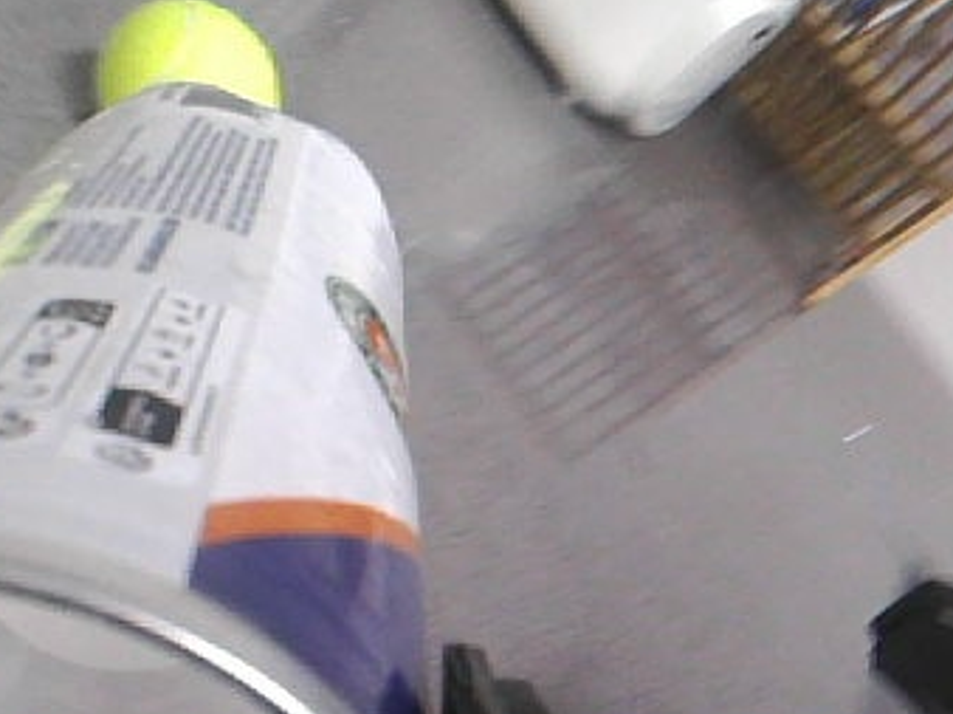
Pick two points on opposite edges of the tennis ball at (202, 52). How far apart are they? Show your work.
Actual span ≈ 6.2 cm
Opposite edges: (103, 51), (272, 54)
Apparent span = √((272 − 103)² + (54 − 51)²) = 169 px
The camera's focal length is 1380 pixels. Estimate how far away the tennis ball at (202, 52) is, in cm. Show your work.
Depth = focal length × actual span / apparent span = 1380 × 6.2 / 169 = 50.6 cm
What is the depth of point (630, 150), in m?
0.966
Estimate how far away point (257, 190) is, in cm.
18.4
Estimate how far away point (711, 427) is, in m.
0.787
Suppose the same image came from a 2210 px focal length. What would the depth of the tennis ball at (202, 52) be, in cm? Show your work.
Depth = focal length × actual span / apparent span = 2210 × 6.2 / 169 = 81.1 cm
